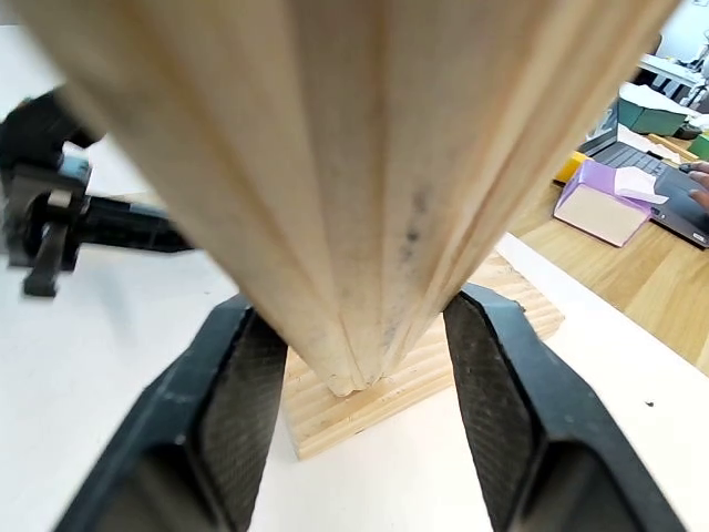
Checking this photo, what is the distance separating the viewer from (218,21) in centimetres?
3.1

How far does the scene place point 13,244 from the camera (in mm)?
164

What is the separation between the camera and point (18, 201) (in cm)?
15.4

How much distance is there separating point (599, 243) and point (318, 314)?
51.5cm

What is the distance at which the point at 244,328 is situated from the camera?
6.8 cm

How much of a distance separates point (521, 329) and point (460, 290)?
0.02 meters

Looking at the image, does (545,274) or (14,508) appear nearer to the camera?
(14,508)

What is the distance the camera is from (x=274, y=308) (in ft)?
0.21

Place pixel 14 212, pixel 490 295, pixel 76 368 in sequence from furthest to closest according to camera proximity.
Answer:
pixel 76 368 → pixel 14 212 → pixel 490 295

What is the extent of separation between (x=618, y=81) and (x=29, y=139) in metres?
0.21

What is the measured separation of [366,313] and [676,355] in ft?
1.33

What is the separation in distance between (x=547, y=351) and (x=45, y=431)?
0.829 feet

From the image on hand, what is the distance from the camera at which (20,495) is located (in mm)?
163

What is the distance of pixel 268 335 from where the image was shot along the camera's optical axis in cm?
7.9

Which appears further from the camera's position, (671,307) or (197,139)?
(671,307)

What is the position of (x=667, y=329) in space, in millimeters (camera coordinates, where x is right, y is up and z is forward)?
(327, -55, 358)

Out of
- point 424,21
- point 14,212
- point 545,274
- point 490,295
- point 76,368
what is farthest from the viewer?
point 545,274

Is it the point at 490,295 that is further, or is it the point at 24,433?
the point at 24,433

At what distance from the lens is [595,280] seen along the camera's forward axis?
395 mm

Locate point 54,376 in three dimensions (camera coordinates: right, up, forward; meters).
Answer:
(-0.188, -0.060, 0.205)

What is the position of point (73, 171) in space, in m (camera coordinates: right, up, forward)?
(-0.141, 0.052, 0.164)

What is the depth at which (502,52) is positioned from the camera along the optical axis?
0.108 feet

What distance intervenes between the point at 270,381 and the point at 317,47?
0.230 feet
